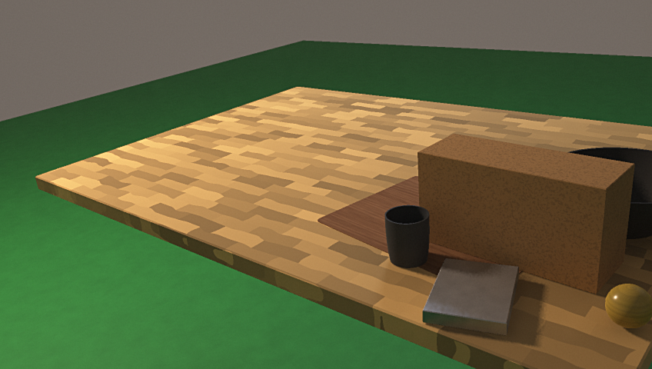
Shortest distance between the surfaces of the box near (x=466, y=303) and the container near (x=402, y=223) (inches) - 1 in
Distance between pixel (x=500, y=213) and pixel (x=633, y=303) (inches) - 7 in
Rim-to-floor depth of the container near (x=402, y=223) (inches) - 2 in
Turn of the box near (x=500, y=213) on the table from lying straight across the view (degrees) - 43 degrees
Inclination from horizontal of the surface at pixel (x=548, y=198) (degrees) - 90 degrees
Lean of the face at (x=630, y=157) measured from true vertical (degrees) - 23 degrees
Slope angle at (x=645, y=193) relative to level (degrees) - 50 degrees
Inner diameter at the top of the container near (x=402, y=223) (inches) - 2 in
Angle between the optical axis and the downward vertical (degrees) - 68 degrees
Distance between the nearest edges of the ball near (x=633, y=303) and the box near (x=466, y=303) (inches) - 3 in
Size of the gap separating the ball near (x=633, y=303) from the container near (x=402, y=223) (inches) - 8 in
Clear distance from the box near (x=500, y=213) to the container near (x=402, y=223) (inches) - 1 in
